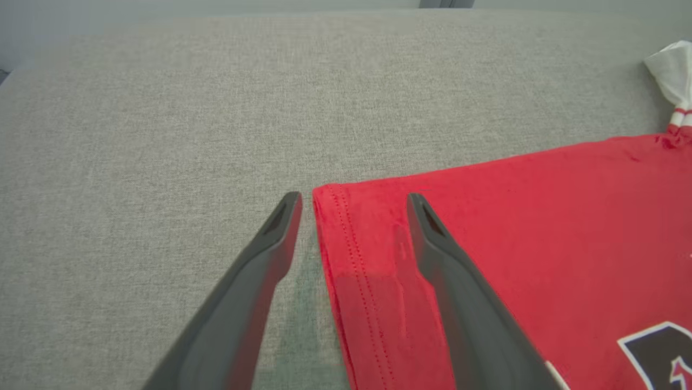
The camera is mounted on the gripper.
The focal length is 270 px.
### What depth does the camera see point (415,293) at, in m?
approx. 0.143 metres

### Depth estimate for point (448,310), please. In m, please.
approx. 0.070 metres

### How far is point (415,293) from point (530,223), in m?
approx. 0.085 metres

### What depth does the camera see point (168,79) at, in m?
approx. 0.200 metres

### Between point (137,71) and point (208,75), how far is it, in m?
approx. 0.061 metres

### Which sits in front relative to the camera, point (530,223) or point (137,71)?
point (530,223)

